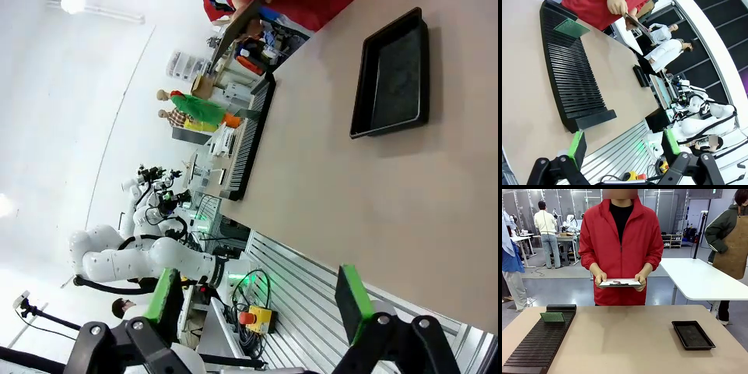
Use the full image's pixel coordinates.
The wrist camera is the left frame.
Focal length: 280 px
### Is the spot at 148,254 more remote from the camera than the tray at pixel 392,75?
yes

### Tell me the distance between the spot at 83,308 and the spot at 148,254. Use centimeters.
394.7 centimeters

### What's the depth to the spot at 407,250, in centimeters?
27.3 centimeters

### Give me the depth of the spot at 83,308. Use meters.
3.712 meters

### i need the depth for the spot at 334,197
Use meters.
0.444 meters

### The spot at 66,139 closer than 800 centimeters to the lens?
yes

